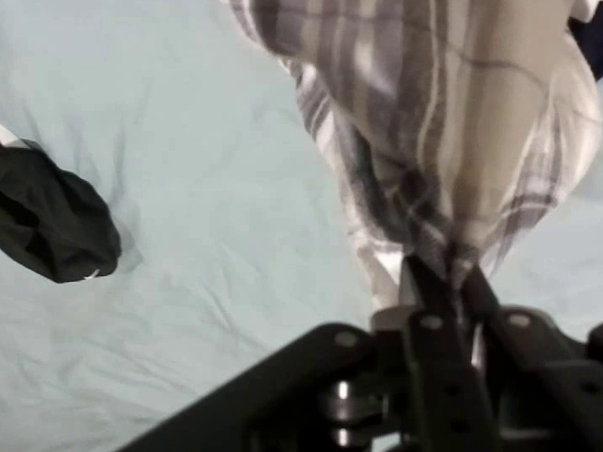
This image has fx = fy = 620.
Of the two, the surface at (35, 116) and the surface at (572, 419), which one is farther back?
the surface at (35, 116)
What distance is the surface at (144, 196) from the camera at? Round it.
66cm
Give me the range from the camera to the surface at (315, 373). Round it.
11cm
